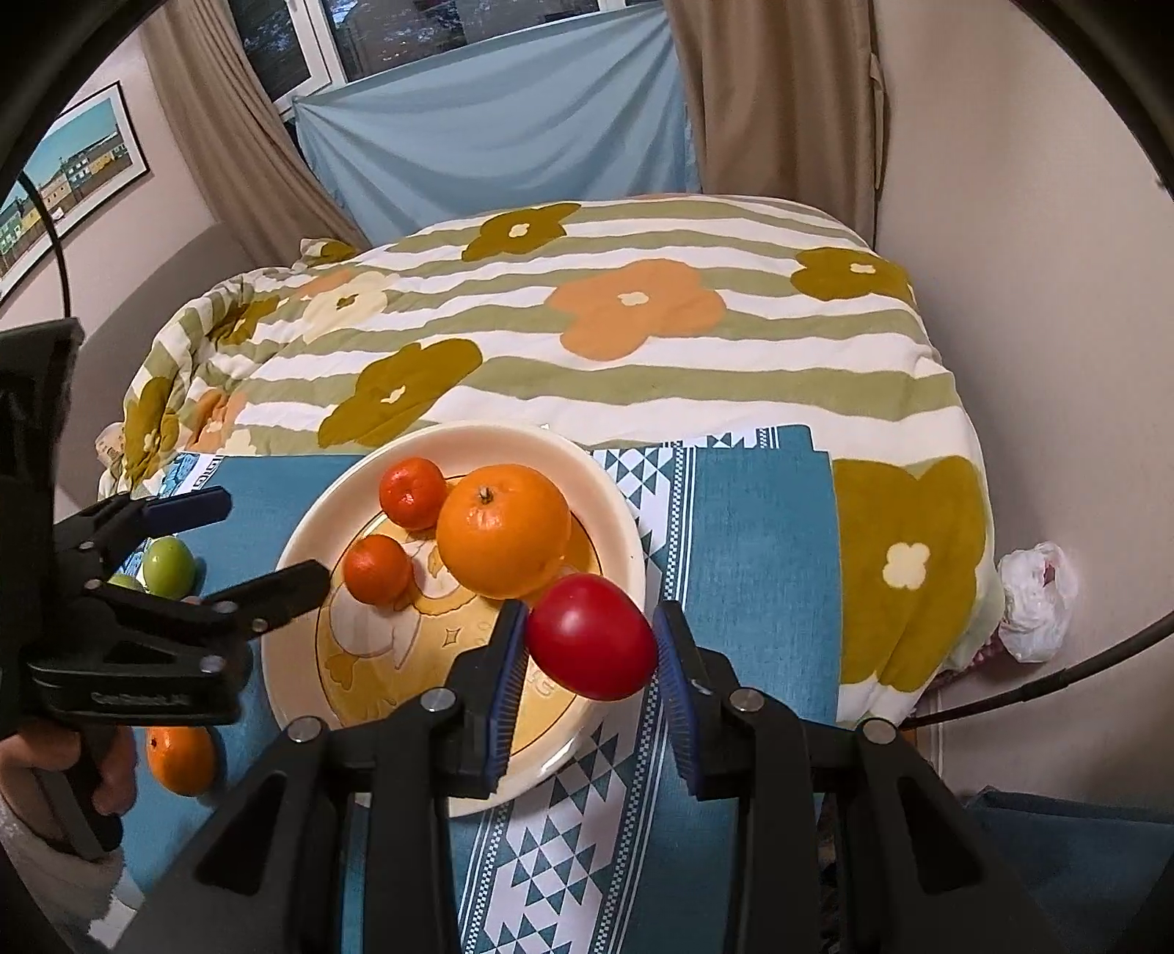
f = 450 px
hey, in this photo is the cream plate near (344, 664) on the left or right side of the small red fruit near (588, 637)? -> left
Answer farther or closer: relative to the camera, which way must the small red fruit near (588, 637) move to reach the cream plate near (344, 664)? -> farther
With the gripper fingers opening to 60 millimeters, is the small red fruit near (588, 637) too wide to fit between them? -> no
